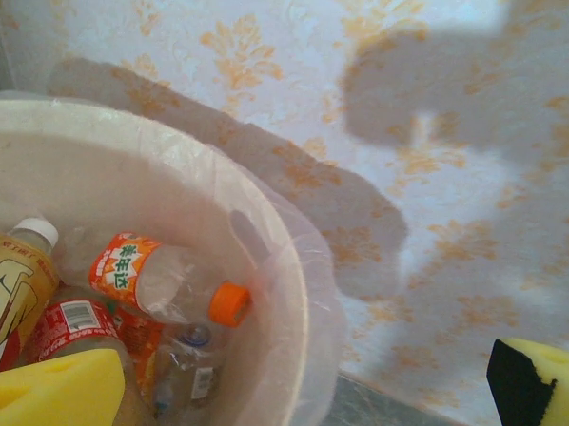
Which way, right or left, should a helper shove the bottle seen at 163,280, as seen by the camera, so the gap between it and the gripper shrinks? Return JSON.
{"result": "right"}
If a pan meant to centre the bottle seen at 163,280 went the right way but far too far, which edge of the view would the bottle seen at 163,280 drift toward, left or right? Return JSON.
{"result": "right"}
